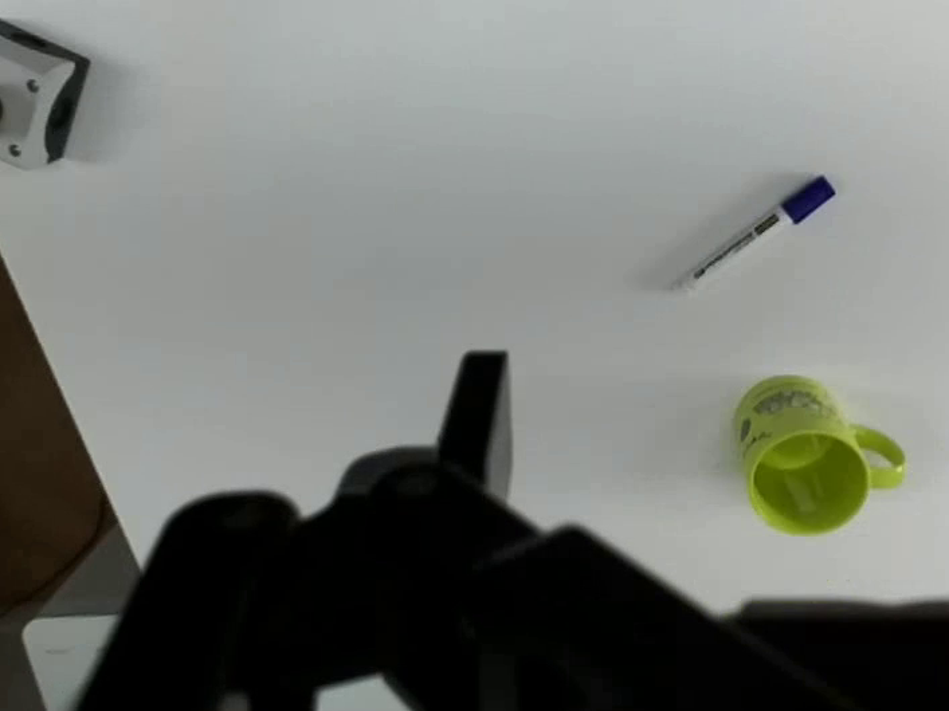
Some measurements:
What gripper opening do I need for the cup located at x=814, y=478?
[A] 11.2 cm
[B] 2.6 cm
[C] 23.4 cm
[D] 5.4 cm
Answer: A
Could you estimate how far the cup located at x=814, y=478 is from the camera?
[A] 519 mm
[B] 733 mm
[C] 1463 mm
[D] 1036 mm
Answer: B
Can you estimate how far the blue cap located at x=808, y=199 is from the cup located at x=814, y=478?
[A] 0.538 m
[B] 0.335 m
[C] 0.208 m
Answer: C
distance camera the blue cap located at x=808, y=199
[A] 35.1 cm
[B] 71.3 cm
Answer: B
